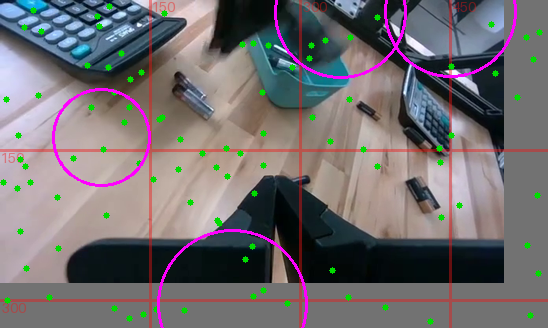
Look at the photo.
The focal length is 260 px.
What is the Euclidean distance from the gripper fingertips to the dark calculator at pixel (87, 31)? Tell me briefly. Something like 24.8 centimetres.
